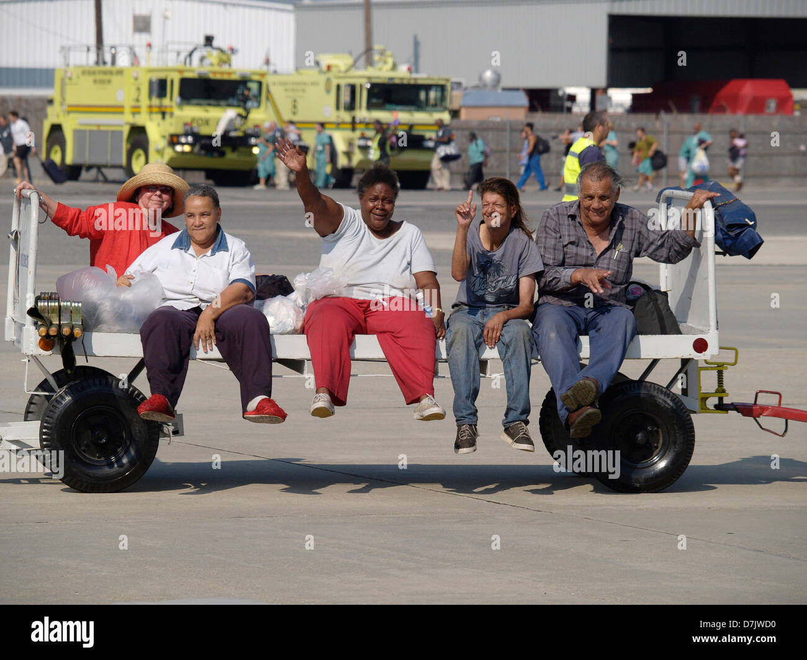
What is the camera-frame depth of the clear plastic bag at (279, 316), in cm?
664.5
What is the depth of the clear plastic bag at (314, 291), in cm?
681.6
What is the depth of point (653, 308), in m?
6.766
